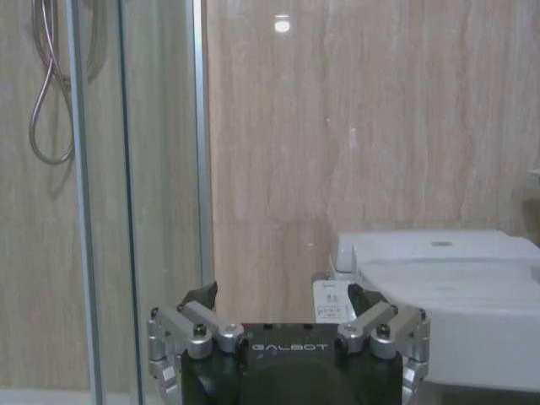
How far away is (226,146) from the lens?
0.82 meters

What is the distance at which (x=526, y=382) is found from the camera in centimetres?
34.0

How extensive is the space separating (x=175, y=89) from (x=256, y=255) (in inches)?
16.65

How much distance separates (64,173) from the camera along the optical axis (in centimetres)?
86.0

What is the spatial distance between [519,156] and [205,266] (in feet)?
2.98

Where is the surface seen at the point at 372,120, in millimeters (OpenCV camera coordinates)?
(281, -188, 776)

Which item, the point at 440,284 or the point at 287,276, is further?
the point at 287,276

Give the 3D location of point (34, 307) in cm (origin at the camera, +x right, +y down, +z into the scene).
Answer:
(-77.3, 23.9, 88.5)

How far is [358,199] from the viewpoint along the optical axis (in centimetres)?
79.7

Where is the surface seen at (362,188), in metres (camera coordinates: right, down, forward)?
(0.258, -0.043, 0.794)

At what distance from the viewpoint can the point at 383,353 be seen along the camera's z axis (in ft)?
0.39

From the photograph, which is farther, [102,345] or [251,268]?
[251,268]

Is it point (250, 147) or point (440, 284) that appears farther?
point (250, 147)

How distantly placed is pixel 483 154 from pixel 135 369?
0.93m

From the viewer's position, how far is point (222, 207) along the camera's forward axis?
836 mm

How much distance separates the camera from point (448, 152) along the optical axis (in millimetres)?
764

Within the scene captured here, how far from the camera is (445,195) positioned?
2.538 feet

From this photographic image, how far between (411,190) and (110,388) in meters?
0.79

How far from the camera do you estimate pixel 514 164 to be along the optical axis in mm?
751

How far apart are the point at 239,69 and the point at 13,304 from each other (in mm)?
919

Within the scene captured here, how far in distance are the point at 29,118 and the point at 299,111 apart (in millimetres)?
837
